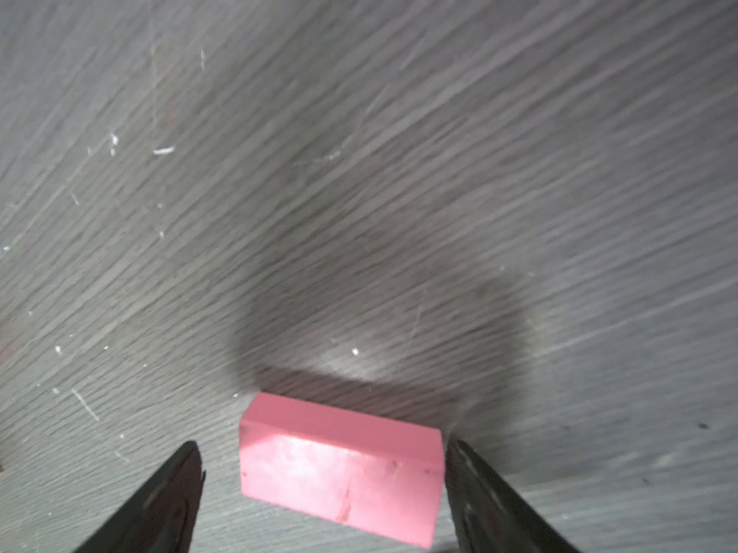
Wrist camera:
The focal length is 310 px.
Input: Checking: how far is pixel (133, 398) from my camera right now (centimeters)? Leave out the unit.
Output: 11.2
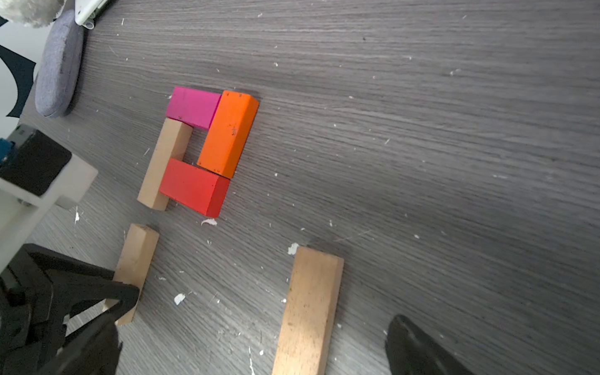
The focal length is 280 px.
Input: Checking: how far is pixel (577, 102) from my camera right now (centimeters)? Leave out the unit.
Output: 14.2
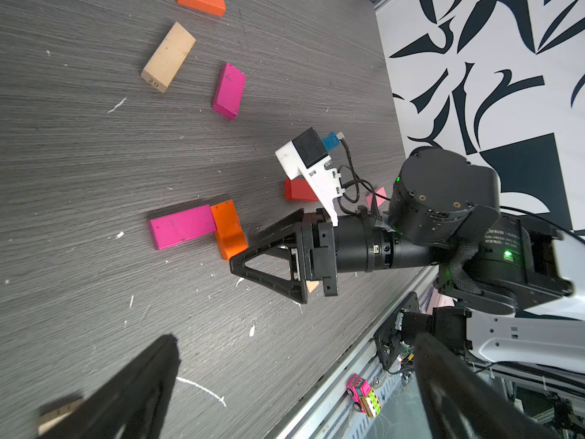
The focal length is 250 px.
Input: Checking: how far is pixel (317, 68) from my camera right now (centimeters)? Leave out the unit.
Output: 45.7
